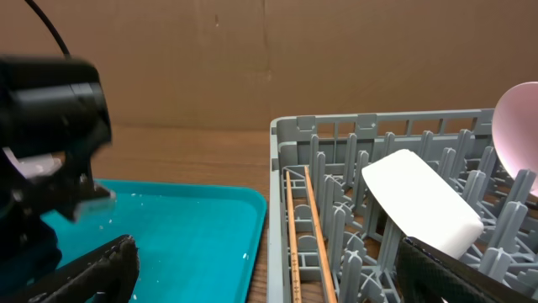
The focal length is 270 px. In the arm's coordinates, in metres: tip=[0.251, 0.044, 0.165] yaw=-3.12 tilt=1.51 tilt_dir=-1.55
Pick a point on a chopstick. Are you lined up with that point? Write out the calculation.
Chopstick: pixel (324, 260)
Going straight down, the gripper lands: below the picture
Error right in the picture ≈ 0.048 m
Error up in the picture ≈ 0.115 m
Picture right, in the arm's axes = (cos(yaw), sin(yaw)) = (cos(-3.12), sin(-3.12)) = (-1.000, -0.022)
Picture up, in the arm's axes = (-sin(yaw), cos(yaw)) = (0.022, -1.000)
Move = error right × picture right + error up × picture up = 0.048 × (-1.000, -0.022) + 0.115 × (0.022, -1.000) = (-0.045, -0.116) m
New position = tip + move = (0.251, 0.044) + (-0.045, -0.116) = (0.206, -0.072) m
Length of the move = √((-0.045)² + (-0.116)²) = 0.124 m
Lined up (within 0.02 m)? 0.124 ≥ 0.02, so no
